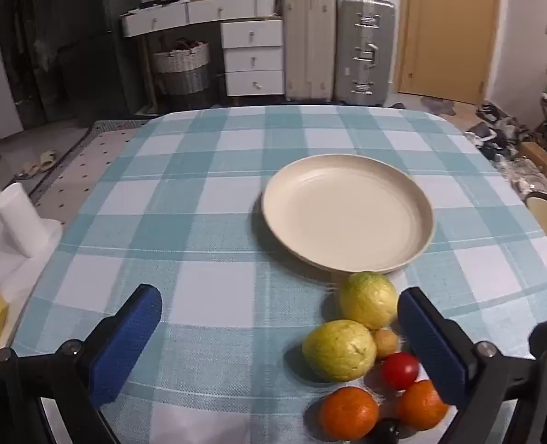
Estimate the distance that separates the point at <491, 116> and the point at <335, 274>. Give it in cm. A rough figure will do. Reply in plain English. The distance of the point at <491, 116> from the point at <335, 274> is about 270 cm.
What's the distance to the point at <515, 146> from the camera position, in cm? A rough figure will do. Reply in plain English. The point at <515, 146> lies at roughly 153 cm from the camera.
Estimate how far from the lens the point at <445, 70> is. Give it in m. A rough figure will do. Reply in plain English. Looking through the camera, the point at <445, 70> is about 2.01 m away.
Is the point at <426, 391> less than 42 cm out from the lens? Yep
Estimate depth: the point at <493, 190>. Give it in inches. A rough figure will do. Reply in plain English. Relative to the camera, the point at <493, 190> sits at a depth of 16 in.
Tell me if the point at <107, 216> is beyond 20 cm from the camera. Yep
